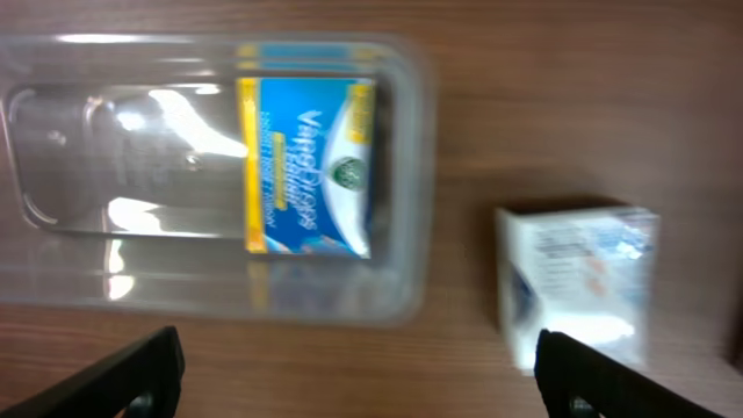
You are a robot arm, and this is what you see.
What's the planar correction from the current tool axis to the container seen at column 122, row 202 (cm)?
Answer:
18.8 left, 4.4 down
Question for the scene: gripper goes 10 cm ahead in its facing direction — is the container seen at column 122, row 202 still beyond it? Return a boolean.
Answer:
true
